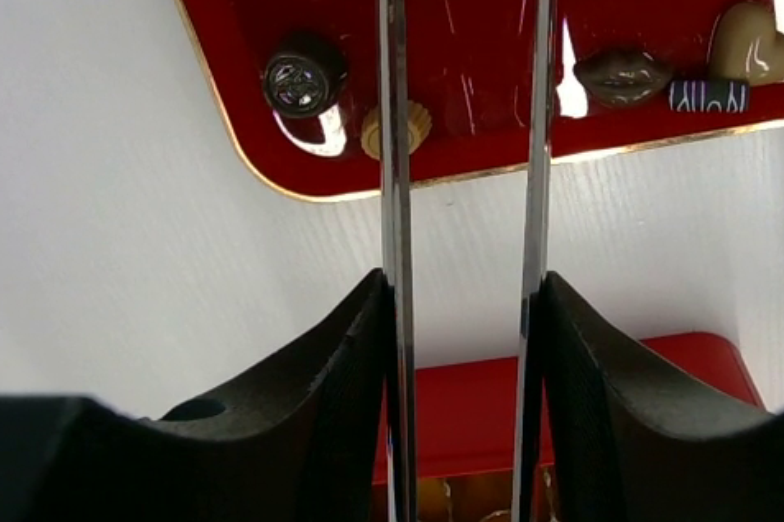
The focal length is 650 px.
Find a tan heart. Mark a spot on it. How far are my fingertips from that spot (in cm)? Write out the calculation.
Where the fingertips would meet: at (463, 284), depth ≈ 14.9 cm
Tan heart: at (756, 54), depth ≈ 20.9 cm
Forward = object depth - fingertip depth = 20.9 - 14.9 = 6.0 cm
Right of the fingertips ≈ 9.4 cm
Down from the fingertips ≈ -6.7 cm
Straight-line distance = √(forward² + right² + down²) = √(6.0² + 9.4² + (-6.7)²) = 13.0 cm
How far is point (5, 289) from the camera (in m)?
0.284
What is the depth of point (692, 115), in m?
0.219
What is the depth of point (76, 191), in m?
0.260
